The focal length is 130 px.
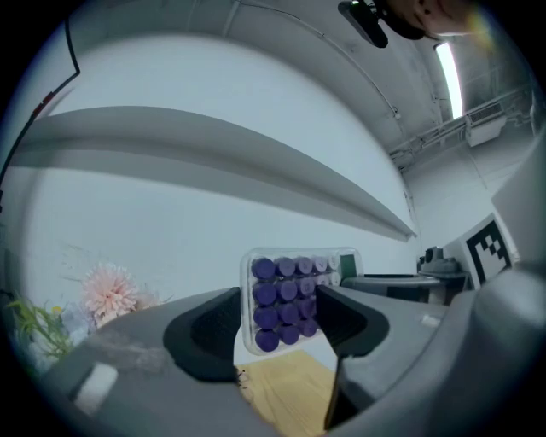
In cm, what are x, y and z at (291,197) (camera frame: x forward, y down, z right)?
(53.8, -9.6, 6.6)

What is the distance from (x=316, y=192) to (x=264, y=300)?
62.0 cm

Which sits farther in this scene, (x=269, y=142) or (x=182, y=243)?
(x=269, y=142)

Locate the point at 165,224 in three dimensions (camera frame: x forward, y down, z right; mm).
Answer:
(300, 14, -313)

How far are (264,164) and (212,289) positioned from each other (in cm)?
46.0

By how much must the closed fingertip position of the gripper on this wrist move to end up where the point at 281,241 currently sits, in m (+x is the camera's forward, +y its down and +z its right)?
(0.358, 0.027, 0.012)

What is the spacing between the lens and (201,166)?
385mm

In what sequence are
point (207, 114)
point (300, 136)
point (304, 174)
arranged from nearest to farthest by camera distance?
point (207, 114)
point (300, 136)
point (304, 174)

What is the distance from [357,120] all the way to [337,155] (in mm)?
1309

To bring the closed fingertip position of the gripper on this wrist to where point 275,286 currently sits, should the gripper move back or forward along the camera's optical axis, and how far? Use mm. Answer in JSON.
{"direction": "back", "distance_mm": 24}

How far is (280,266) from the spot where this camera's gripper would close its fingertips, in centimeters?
2.8

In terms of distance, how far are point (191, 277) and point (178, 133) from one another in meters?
0.44

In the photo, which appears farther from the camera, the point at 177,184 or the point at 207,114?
the point at 177,184

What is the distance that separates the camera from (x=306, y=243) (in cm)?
52.2

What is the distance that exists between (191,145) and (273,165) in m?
0.30

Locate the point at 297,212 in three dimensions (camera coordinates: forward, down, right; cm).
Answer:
(53.5, -3.0, 9.1)

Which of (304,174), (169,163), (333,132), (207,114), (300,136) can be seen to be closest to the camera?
(207,114)

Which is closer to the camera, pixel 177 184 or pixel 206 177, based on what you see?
pixel 177 184

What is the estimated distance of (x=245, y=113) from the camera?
0.33 m

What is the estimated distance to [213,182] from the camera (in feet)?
1.30

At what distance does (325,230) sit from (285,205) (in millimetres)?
244

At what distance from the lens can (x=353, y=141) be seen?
0.76 meters

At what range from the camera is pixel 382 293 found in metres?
0.08

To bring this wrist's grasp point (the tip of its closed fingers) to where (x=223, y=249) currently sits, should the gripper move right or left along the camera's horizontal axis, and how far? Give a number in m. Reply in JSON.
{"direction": "left", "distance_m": 0.166}

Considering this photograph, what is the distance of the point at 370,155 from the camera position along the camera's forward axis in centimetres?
91.0

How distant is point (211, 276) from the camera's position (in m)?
0.33

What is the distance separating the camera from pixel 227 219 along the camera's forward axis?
15.46 inches
